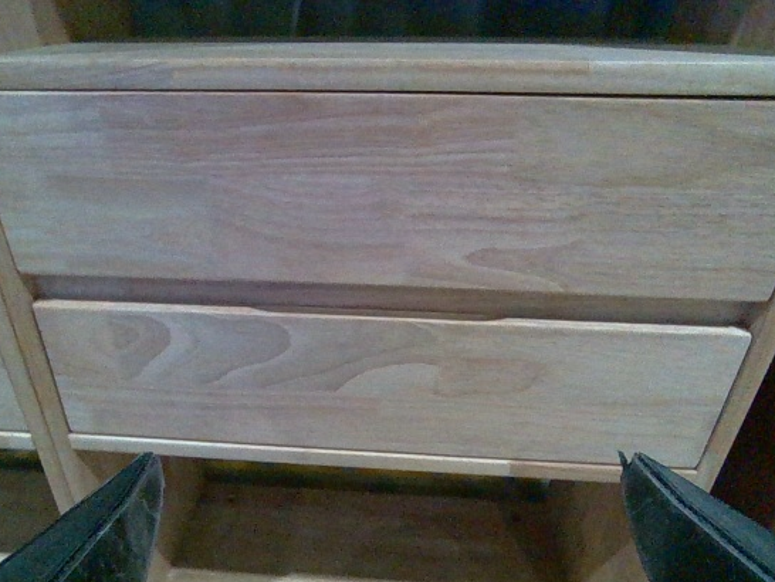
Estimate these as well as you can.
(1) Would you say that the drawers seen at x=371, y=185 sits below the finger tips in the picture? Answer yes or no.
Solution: no
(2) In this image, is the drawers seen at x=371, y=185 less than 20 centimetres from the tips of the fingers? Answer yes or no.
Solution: no
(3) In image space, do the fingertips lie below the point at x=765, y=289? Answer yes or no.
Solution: yes
